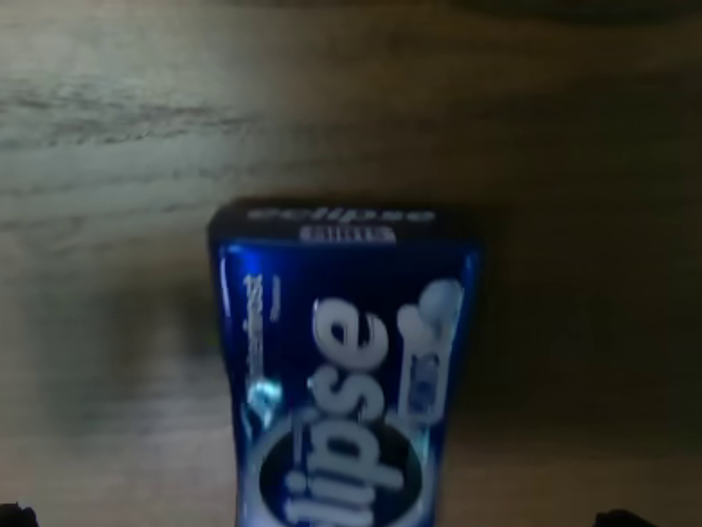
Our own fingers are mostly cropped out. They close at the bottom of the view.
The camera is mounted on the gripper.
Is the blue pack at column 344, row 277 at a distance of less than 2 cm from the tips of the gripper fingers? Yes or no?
no
